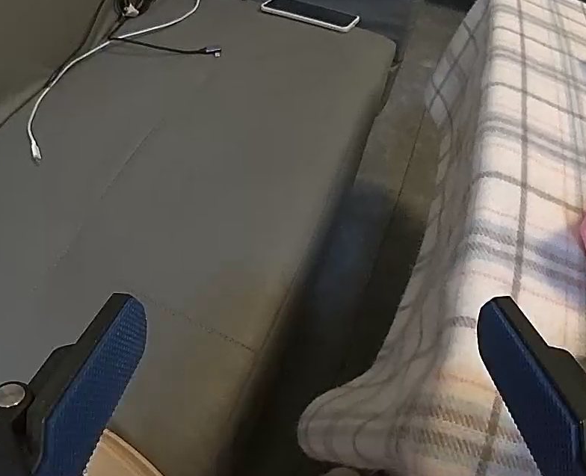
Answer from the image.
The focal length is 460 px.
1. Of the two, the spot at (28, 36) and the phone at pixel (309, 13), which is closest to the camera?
spot at (28, 36)
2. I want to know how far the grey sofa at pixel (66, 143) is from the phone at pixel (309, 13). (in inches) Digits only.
17.9
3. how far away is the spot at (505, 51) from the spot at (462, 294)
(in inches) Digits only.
9.7
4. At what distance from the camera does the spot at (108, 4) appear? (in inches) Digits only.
25.4
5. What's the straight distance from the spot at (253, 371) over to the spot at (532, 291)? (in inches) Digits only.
10.5
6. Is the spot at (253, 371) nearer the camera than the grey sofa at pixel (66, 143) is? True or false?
True
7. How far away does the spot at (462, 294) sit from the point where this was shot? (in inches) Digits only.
8.3
